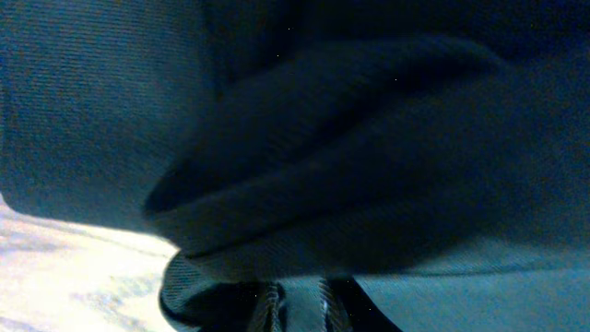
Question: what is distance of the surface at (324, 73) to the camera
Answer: 8.7 centimeters

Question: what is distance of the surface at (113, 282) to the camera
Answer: 13.1 centimeters

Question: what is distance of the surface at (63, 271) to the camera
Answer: 12.9 centimeters

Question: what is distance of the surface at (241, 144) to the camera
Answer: 9.4 centimeters

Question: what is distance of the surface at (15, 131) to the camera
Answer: 9.9 centimeters

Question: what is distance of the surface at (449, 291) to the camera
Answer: 14.2 centimeters

